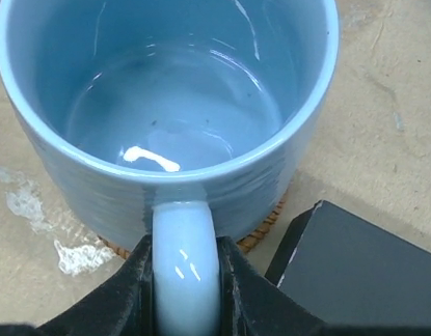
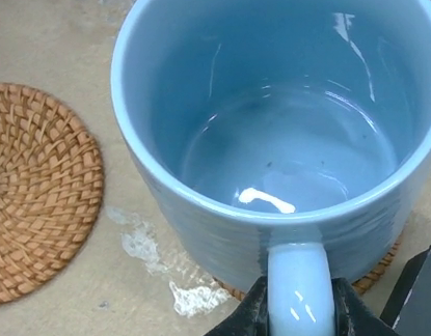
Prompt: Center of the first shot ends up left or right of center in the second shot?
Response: right

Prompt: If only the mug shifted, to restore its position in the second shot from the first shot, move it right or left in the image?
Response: right

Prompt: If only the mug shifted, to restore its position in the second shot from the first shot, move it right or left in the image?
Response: right

